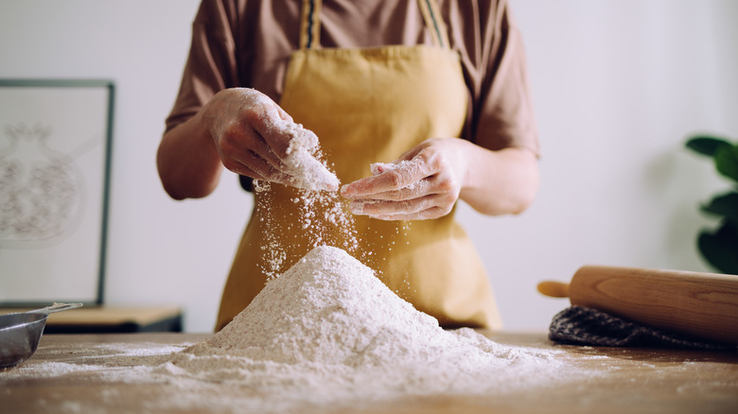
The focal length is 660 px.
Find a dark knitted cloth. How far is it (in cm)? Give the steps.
Position in the image: (619, 333)
Edges: (551, 323), (736, 348)
Size in the image = sqrt((736 - 551)^2 + (348 - 323)^2) = 187 px
Actual size ≈ 21.0 cm
Distance = focal length * actual size / size in the image = 660 * 21.0 / 187 = 74.1 cm
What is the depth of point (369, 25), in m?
0.868
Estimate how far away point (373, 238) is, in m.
0.791
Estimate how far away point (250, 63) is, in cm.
85.7
